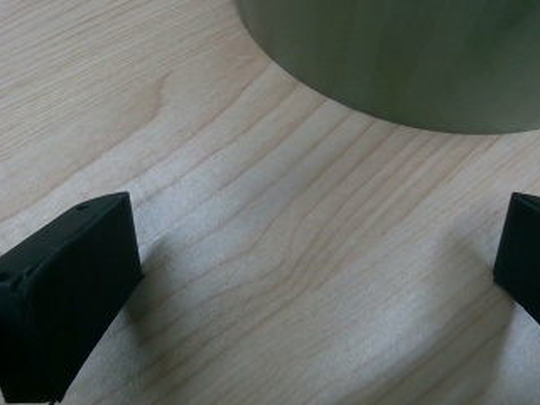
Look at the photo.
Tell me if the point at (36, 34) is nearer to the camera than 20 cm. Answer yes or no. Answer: Yes.
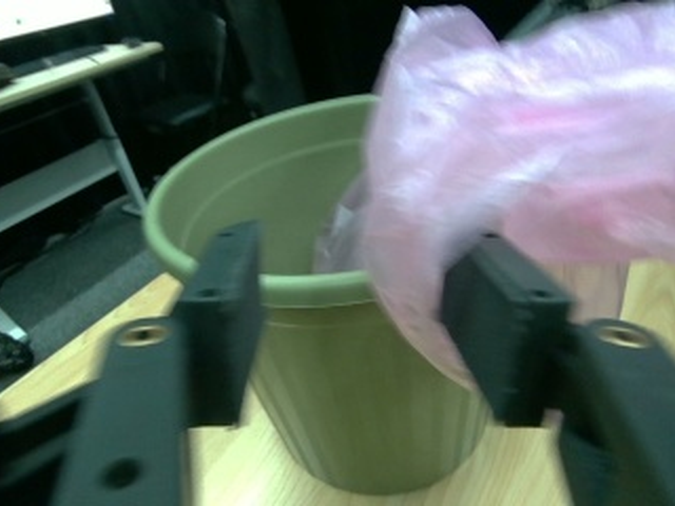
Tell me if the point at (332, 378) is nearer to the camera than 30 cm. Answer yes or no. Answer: Yes.
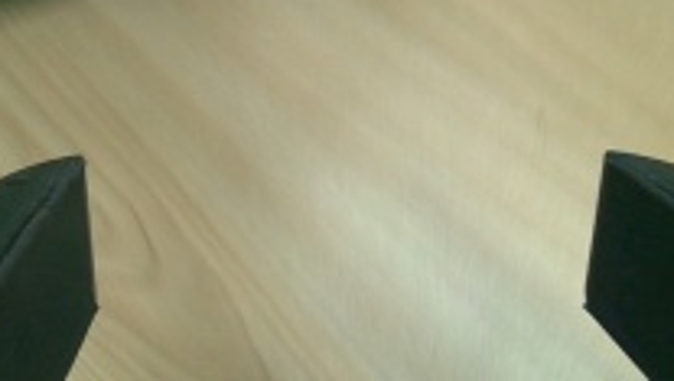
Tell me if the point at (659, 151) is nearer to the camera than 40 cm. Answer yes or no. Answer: Yes.
